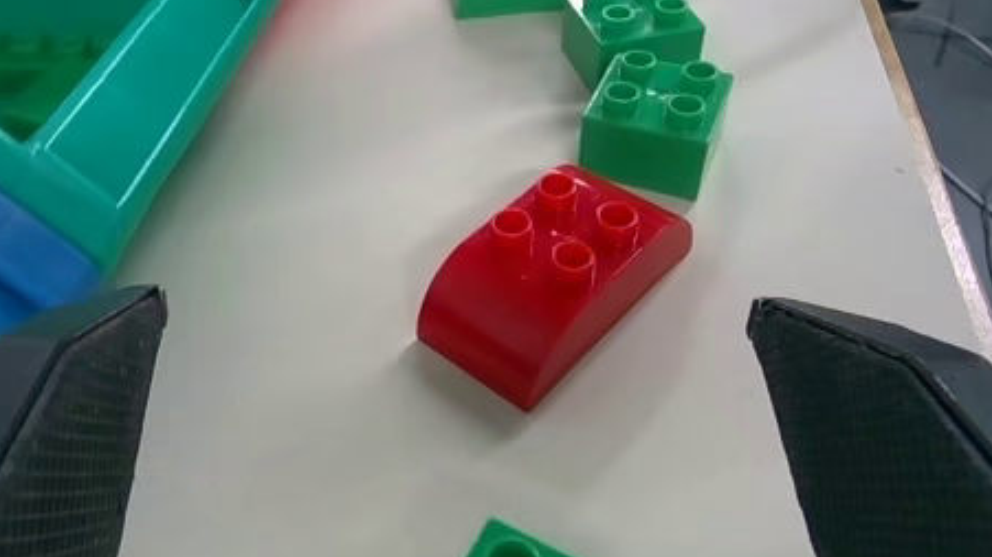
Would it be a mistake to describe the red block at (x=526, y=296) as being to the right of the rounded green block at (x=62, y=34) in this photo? no
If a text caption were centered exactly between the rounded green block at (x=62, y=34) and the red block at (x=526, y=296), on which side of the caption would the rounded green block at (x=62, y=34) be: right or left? left
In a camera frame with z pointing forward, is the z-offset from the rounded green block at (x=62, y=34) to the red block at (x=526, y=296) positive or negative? negative
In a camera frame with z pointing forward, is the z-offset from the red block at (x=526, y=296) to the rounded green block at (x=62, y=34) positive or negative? positive
